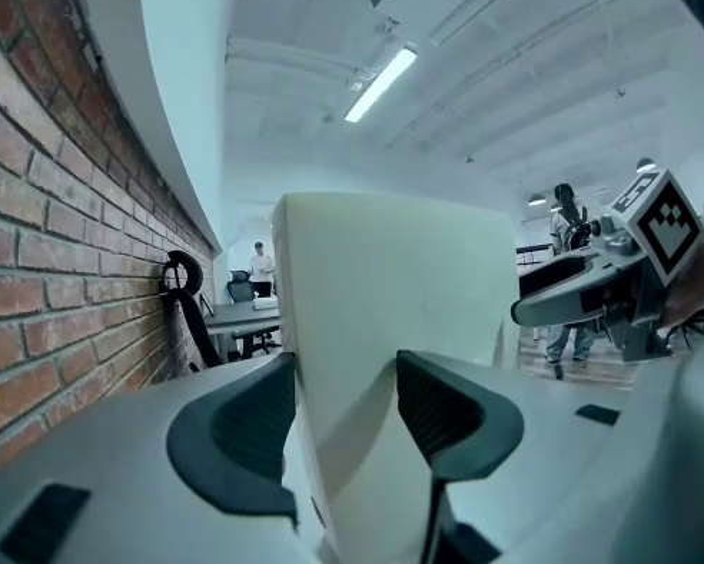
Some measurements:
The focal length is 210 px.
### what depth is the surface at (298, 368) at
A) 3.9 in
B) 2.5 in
A

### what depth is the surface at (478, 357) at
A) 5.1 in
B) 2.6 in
A

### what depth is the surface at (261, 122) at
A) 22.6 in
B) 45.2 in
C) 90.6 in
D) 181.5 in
C

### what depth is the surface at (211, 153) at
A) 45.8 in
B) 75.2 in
A

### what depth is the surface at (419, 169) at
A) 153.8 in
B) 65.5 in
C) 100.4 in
A

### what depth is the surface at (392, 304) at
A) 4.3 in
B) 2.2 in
A

